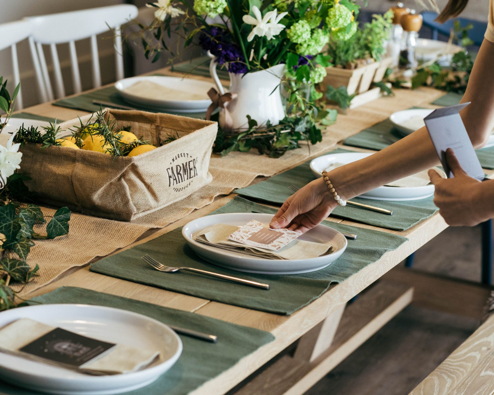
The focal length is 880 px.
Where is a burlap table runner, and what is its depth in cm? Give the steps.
Location: (223, 182)
Edges: (25, 289), (440, 91)
Apparent size = sqrt((440 - 25)**2 + (289 - 91)**2) = 460 px
Real size ~ 88.1 cm
Depth = focal length * real size / apparent size = 880 * 88.1 / 460 = 168.5 cm
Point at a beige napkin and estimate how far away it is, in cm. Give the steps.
Location: (283, 253)
Edges: (194, 235), (328, 252)
Apparent size = sqrt((328 - 194)**2 + (252 - 235)**2) = 135 px
Real size ~ 22.0 cm
Depth = focal length * real size / apparent size = 880 * 22.0 / 135 = 143.4 cm
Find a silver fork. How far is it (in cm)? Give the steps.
Location: (198, 270)
Edges: (140, 257), (268, 286)
Apparent size = sqrt((268 - 140)**2 + (286 - 257)**2) = 131 px
Real size ~ 20.6 cm
Depth = focal length * real size / apparent size = 880 * 20.6 / 131 = 138.4 cm
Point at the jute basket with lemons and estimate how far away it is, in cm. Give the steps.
Location: (118, 162)
Edges: (20, 168), (209, 156)
Apparent size = sqrt((209 - 20)**2 + (168 - 156)**2) = 189 px
Real size ~ 33.7 cm
Depth = focal length * real size / apparent size = 880 * 33.7 / 189 = 156.9 cm
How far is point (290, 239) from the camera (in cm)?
144.2
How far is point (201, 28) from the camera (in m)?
1.929
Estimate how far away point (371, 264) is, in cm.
143.7
